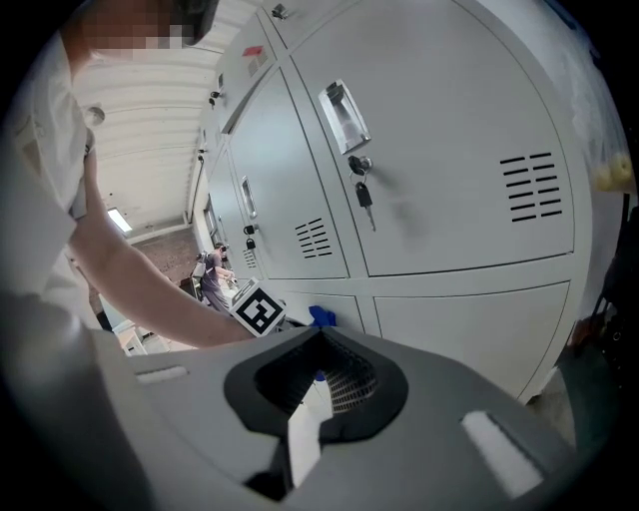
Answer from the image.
In camera coordinates, the spot at x=263, y=214 has a depth of 12.7 in.
In camera coordinates, the key at x=362, y=193 has a depth of 5.6 in.
In camera coordinates, the cloth at x=322, y=315 has a depth of 10.9 in.
In camera coordinates, the recessed handle at x=343, y=114 has a depth of 5.8 in.
In camera coordinates, the spot at x=312, y=265 has a depth of 10.7 in.
